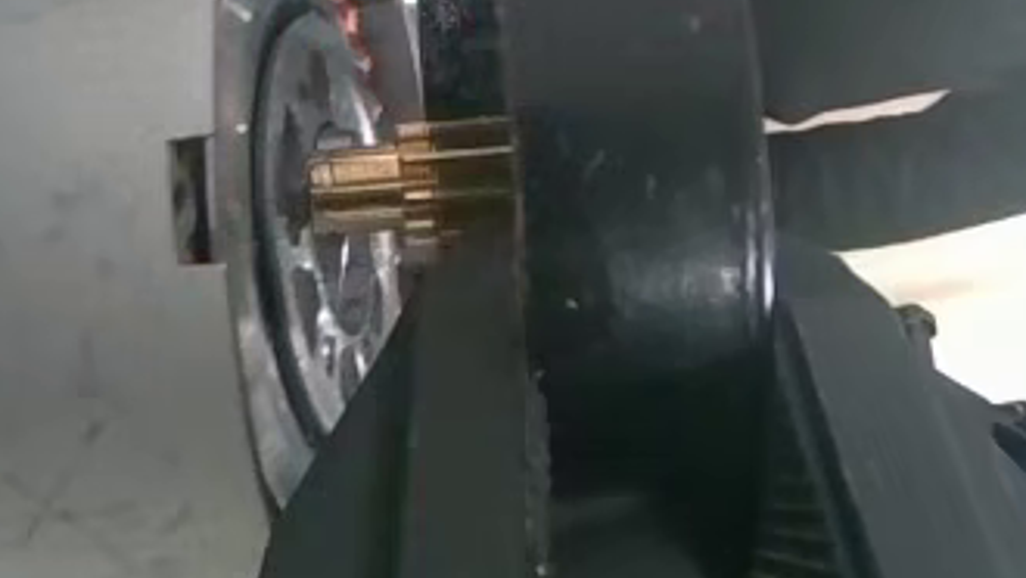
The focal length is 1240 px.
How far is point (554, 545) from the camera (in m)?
0.07
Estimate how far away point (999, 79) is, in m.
0.80
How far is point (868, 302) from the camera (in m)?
0.08
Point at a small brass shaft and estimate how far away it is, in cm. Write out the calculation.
Position in the image: (424, 188)
Edge pixels: (407, 126), (415, 250)
Size in pixels = √((415 − 407)² + (250 − 126)²) = 124 px
Real size ≈ 1.2 cm
Distance = focal length × real size ÷ size in pixels = 1240 × 1.2 ÷ 124 = 12.0 cm
